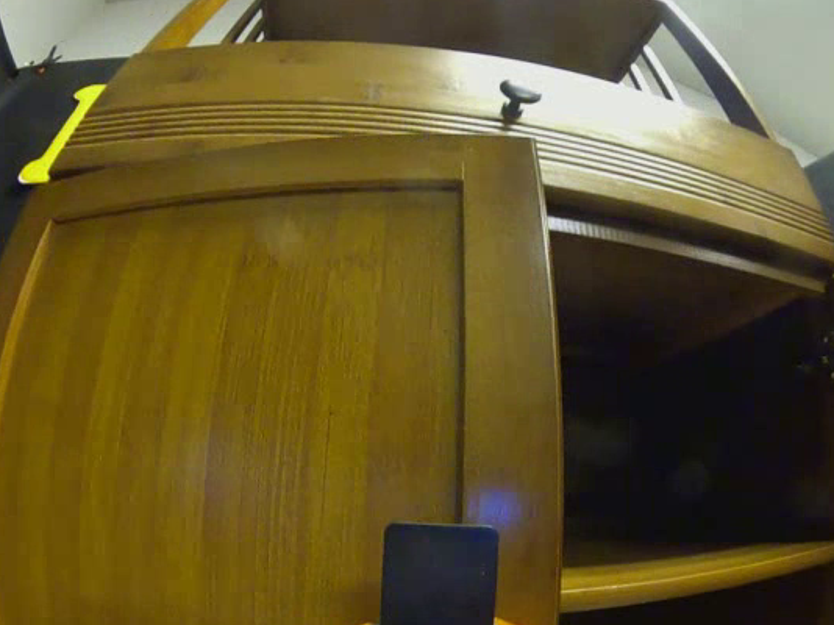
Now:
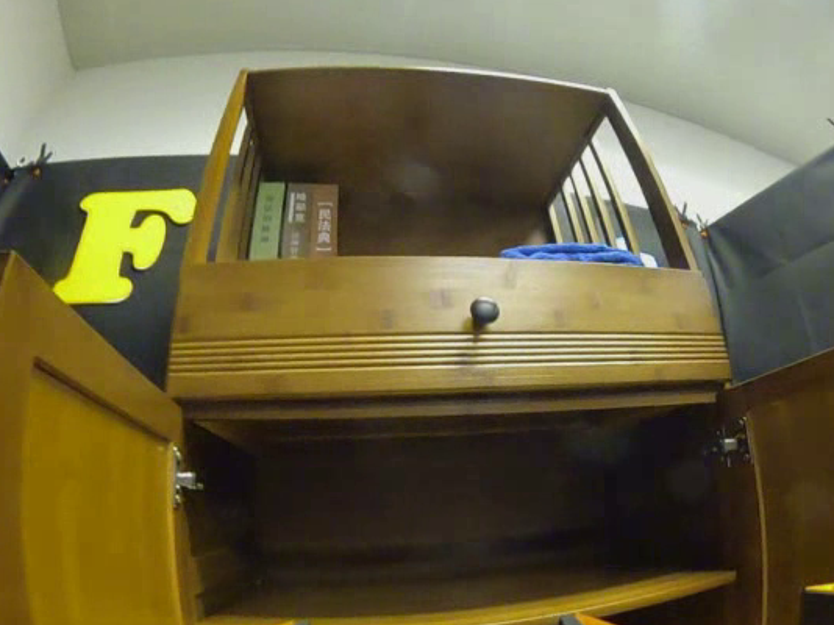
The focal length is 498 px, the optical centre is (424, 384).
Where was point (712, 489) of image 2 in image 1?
[811, 431]
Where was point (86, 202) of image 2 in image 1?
[81, 92]
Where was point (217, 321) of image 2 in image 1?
[143, 92]
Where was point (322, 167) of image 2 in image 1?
hidden
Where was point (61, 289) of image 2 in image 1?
[33, 169]
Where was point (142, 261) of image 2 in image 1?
hidden
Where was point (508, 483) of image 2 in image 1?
hidden
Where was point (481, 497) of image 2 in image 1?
hidden
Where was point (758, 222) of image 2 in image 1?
hidden
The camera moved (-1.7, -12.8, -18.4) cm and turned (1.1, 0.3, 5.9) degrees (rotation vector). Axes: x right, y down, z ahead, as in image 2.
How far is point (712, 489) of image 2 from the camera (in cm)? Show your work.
Same point in image 1: (811, 431)
Lens distortion: too large to triangulate
Estimated depth ≈ 49.4 cm
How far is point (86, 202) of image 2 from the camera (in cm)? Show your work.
Same point in image 1: (81, 92)
Lens distortion: too large to triangulate
Estimated depth ≈ 86.2 cm
